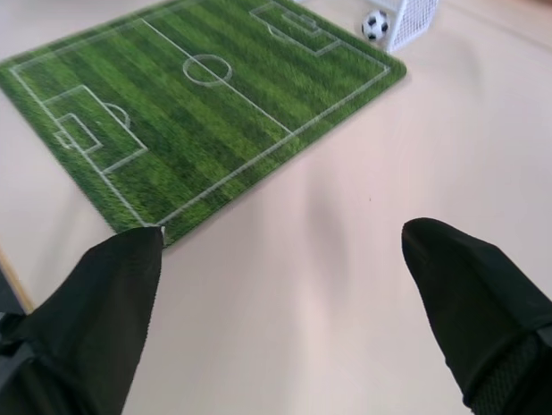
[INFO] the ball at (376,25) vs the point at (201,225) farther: ball at (376,25)
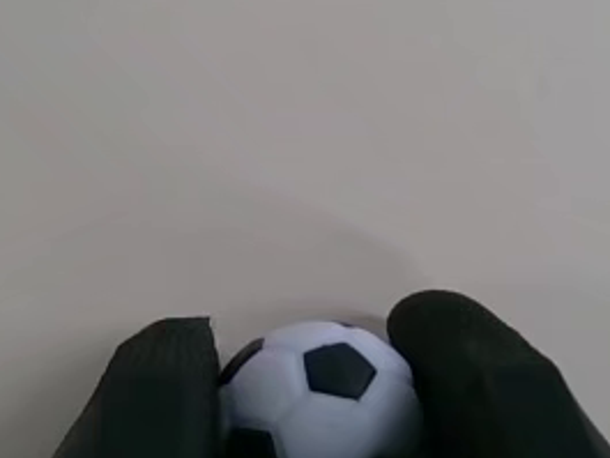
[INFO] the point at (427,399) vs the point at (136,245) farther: point at (136,245)
